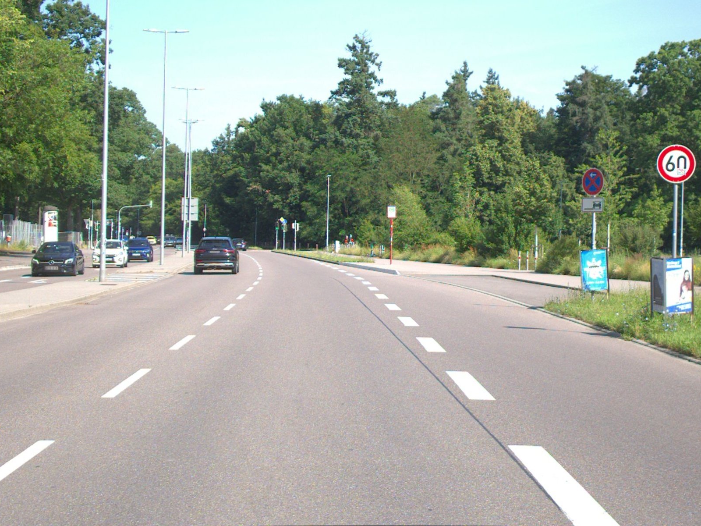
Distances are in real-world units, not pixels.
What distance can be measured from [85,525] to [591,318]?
70.8 ft

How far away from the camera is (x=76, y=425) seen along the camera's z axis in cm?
1213

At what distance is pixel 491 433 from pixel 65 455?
10.9ft

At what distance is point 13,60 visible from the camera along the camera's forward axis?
225ft

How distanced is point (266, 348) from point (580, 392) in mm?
6055

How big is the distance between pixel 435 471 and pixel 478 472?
0.93ft

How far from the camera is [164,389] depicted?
49.0 ft

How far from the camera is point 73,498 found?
876 cm

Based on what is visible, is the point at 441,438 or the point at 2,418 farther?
the point at 2,418

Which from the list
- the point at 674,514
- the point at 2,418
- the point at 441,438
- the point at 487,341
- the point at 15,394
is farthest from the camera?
the point at 487,341

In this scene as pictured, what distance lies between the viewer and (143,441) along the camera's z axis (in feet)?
36.8

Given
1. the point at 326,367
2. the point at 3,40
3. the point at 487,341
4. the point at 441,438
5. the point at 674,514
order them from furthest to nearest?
the point at 3,40 > the point at 487,341 > the point at 326,367 > the point at 441,438 > the point at 674,514

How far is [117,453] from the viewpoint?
10.7 metres

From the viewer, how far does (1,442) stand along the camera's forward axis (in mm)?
11068

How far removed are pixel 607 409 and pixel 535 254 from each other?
203ft

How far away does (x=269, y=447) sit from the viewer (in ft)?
35.9

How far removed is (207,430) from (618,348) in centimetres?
1094

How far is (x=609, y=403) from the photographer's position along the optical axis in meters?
14.2

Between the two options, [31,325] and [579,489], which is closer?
[579,489]

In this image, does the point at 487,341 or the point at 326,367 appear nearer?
the point at 326,367

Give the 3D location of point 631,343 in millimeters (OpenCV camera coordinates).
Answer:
(4242, 1207, 22632)

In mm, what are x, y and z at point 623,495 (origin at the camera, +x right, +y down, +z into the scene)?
(1660, 1403, 9100)

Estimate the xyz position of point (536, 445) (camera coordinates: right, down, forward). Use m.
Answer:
(1.39, 1.35, 11.20)
